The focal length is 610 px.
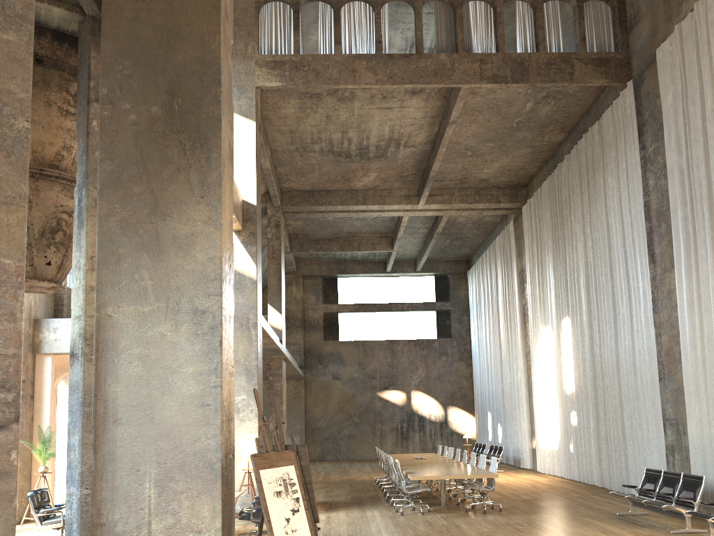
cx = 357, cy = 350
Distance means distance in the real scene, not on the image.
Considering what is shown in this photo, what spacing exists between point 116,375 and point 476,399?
2371 centimetres

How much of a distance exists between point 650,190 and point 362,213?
1034 cm

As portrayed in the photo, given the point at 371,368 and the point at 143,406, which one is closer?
the point at 143,406

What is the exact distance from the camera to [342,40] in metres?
13.3

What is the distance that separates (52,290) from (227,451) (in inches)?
177

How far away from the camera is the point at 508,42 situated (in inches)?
767

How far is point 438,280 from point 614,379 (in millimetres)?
16429

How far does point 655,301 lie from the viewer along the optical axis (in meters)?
12.3

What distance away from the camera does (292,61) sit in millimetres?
12881

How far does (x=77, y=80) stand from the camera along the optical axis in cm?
733

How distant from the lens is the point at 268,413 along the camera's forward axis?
2832cm

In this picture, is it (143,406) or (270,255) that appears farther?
(270,255)

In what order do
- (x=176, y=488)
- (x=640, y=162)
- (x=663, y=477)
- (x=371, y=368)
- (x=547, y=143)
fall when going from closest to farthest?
(x=176, y=488) → (x=663, y=477) → (x=640, y=162) → (x=547, y=143) → (x=371, y=368)

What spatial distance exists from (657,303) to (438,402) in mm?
17192

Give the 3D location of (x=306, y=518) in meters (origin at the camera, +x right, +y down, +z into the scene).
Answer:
(-0.46, 1.53, 5.59)

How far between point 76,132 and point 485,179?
14976 millimetres

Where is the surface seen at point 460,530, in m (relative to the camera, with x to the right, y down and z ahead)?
(1.67, 2.89, 9.91)

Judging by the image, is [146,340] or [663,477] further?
[663,477]

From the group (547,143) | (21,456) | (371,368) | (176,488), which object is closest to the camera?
(176,488)

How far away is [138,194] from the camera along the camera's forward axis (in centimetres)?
541

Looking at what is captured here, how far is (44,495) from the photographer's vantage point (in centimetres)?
949

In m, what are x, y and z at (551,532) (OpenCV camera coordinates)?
(3.01, 2.81, 9.47)

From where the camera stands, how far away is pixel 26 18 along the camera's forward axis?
4.95 meters
